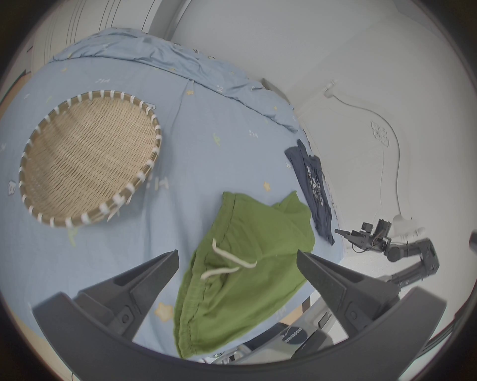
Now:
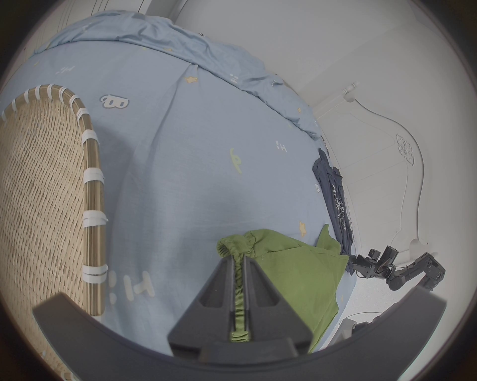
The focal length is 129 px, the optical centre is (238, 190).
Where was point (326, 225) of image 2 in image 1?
[295, 191]
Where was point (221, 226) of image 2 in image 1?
[206, 168]
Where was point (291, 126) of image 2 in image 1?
[268, 121]
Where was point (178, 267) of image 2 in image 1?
[182, 181]
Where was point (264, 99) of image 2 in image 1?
[243, 102]
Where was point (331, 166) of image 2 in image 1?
[310, 154]
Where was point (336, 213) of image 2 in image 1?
[310, 189]
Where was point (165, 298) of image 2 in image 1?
[173, 194]
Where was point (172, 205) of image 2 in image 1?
[181, 155]
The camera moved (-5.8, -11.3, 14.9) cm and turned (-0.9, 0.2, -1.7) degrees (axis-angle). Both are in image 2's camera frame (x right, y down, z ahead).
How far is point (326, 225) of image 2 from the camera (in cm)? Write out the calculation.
Same point in image 1: (295, 191)
Lens distortion: too large to triangulate
Estimated depth ≈ 36.8 cm
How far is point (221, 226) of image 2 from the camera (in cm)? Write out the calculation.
Same point in image 1: (206, 168)
Lens distortion: small
With the camera's turn undone = (206, 168) rotated by (0.9, -0.2, 1.7) degrees = (206, 165)
Disparity in y = 165 − 226 = -61 px
Pixels from centre = 165 − 190 = -25 px
Depth = (focal length × move down − pixels from centre × move ahead) ÷ disparity = (129 × (-11.3) − (-25) × 14.9) ÷ (-61) = (-1457.7 − (-372.5)) ÷ (-61) = -1085.2 ÷ (-61) = 17.8 cm
